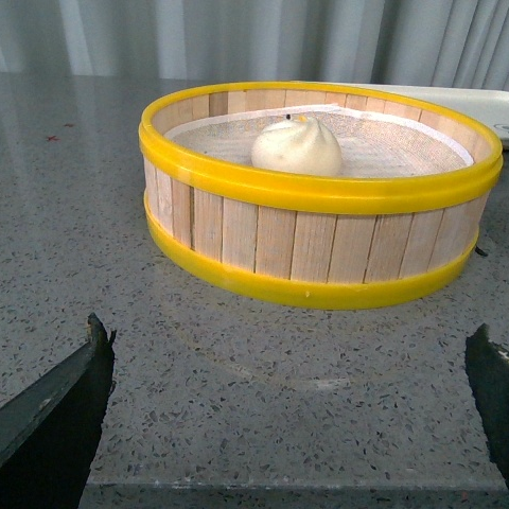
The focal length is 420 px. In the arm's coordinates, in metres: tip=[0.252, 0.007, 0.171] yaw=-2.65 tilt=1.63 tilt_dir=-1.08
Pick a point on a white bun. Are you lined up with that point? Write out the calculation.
White bun: at (298, 146)
Going straight down, the gripper lands at: (271, 503)
Offset right in the picture ≈ 0.021 m
Offset up in the picture ≈ 0.173 m
Picture right, in the arm's axes = (cos(yaw), sin(yaw)) = (cos(-2.65), sin(-2.65)) = (-0.882, -0.472)
Picture up, in the arm's axes = (-sin(yaw), cos(yaw)) = (0.472, -0.882)
Move = offset right * picture right + offset up * picture up = 0.021 * (-0.882, -0.472) + 0.173 * (0.472, -0.882) = (0.063, -0.162) m
Goal = tip + move = (0.252, 0.007) + (0.063, -0.162) = (0.315, -0.155) m
Length of the move = sqrt(0.063^2 + (-0.162)^2) = 0.174 m
Lined up (within 0.02 m)? 0.174 >= 0.02, so no
